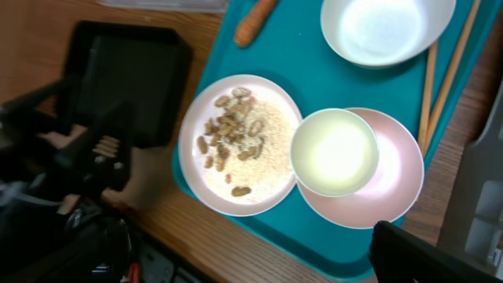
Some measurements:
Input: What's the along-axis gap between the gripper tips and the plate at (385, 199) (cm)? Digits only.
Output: 14.3
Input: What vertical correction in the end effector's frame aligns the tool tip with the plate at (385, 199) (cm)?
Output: down by 9.4
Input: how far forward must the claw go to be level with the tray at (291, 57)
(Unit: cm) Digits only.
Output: 27.9
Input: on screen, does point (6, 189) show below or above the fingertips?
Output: above
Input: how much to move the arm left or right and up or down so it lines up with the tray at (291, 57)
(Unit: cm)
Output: right by 5.3 / up by 3.1
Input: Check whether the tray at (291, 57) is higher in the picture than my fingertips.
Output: yes
